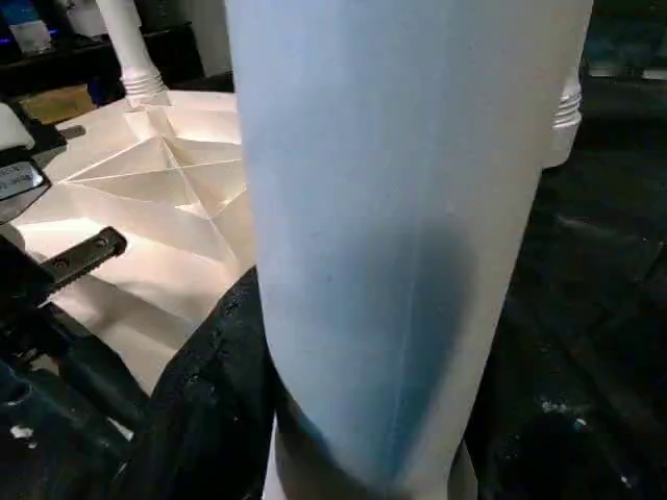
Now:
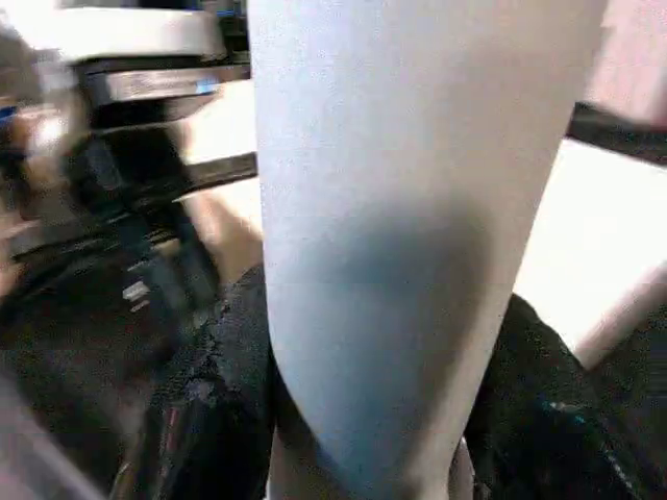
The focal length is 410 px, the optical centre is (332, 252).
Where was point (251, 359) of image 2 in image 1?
on the gripper
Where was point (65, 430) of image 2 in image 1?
out of view
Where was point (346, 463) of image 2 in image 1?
moved
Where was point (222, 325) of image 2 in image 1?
on the gripper
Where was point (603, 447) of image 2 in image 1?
on the gripper
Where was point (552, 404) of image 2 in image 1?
on the gripper
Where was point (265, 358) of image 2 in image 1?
on the gripper
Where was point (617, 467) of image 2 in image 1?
on the gripper
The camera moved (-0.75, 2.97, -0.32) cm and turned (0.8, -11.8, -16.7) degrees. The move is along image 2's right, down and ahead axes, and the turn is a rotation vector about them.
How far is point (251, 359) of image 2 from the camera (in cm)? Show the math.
Match in image 1: it moves with the camera, so can't triangulate
Depth by eye ~ 7.1 cm
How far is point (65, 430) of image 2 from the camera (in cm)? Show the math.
Match in image 1: out of view, so can't triangulate
Depth by eye ~ 17.5 cm
